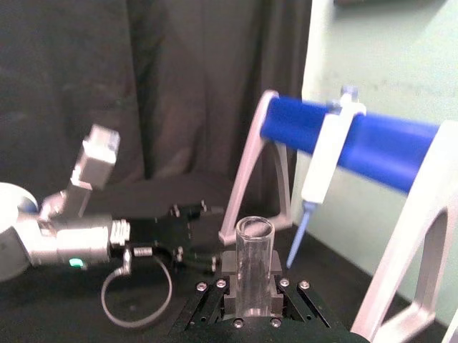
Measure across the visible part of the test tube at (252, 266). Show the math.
True size ≈ 1.6 cm
Endpoints: (236, 266), (271, 267)
Size in pixels = sqrt((271 - 236)^2 + (267 - 266)^2) = 35 px
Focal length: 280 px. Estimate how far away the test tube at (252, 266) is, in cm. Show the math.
Distance from the camera = focal length * true size / size in pixels = 280 * 1.6 / 35 = 12.8 cm
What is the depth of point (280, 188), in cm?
58.1
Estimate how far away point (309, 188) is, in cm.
34.3
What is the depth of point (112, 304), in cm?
38.6
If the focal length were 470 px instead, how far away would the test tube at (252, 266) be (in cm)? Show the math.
Distance from the camera = focal length * true size / size in pixels = 470 * 1.6 / 35 = 21.5 cm
